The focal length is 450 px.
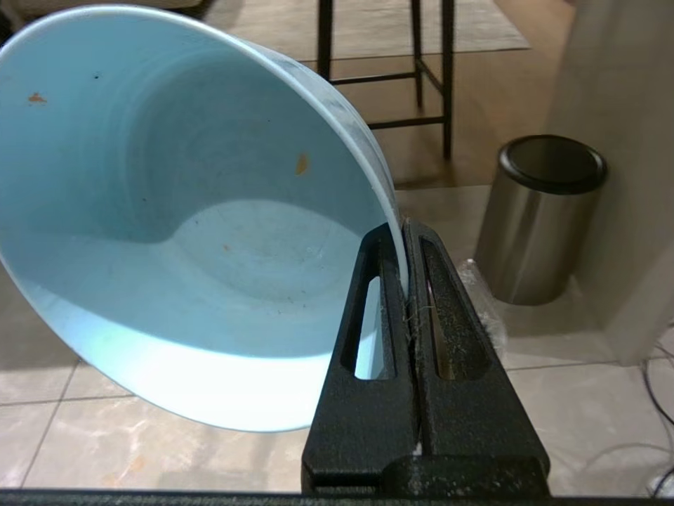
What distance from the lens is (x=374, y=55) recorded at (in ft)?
7.00

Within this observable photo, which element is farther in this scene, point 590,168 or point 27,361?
point 27,361

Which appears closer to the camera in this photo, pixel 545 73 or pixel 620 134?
pixel 620 134

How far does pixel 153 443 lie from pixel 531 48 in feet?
7.31

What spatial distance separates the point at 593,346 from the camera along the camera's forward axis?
904 mm

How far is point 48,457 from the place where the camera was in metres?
0.83

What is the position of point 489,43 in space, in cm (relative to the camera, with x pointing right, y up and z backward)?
(73.5, 101.0, -213.9)

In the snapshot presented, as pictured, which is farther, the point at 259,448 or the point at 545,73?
the point at 545,73

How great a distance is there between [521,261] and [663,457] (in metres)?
0.42

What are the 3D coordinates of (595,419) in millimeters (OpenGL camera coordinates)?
(476, -308, -797)

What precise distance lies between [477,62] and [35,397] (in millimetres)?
2015

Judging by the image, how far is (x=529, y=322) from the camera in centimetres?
96.1

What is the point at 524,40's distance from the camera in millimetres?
2171

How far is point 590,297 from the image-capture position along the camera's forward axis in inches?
37.68

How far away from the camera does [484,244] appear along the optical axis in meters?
1.01

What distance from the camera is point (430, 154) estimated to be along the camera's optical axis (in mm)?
1493

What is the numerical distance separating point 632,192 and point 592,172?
3.07 inches

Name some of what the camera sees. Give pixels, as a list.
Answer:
- dish (179, 211)
